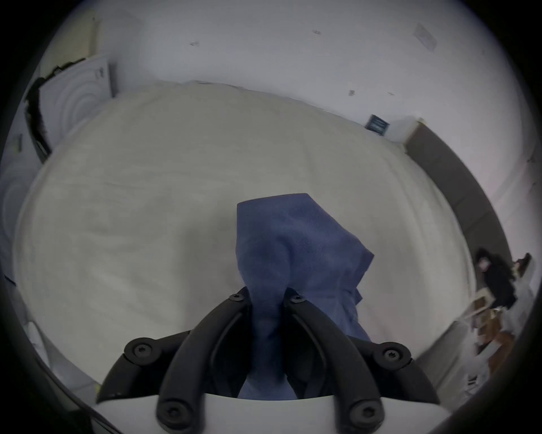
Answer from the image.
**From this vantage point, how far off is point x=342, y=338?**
The camera is 0.052 metres from point x=342, y=338.

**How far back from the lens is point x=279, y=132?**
The camera is 0.416 metres from point x=279, y=132.

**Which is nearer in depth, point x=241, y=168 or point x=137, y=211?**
It's point x=137, y=211.

